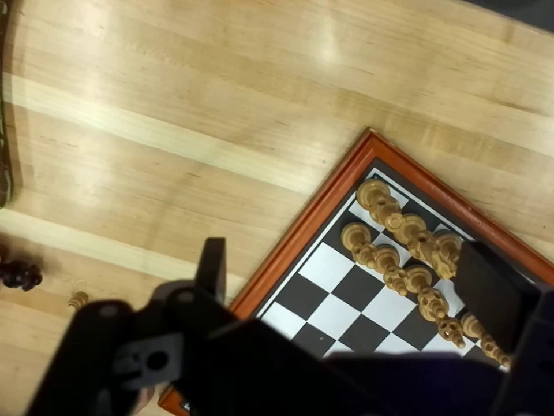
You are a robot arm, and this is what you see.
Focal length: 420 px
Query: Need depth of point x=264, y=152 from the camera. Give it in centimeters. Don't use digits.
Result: Forty-one centimetres.
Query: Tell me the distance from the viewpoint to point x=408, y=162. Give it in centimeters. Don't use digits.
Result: Forty centimetres.
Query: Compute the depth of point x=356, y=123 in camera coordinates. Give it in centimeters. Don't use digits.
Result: Forty centimetres.
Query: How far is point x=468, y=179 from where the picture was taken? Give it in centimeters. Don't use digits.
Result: Forty-one centimetres.
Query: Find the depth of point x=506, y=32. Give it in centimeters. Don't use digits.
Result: Thirty-eight centimetres.
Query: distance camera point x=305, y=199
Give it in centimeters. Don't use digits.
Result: Forty-two centimetres.
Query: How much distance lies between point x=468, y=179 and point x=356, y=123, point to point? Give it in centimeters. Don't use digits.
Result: Twelve centimetres.
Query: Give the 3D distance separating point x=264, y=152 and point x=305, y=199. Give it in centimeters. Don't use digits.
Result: Six centimetres.
